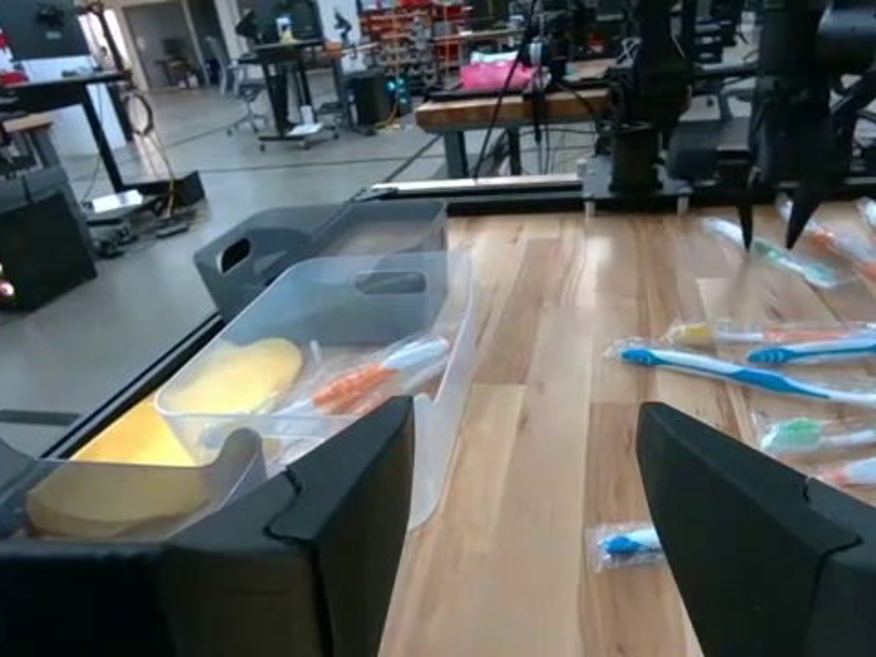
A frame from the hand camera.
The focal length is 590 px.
To be in line with the green toothbrush at (803, 435), the fingertips should slide 17 cm to the right.
The along-axis distance from the fingertips to the green toothbrush at (803, 435) works out to 19 cm.
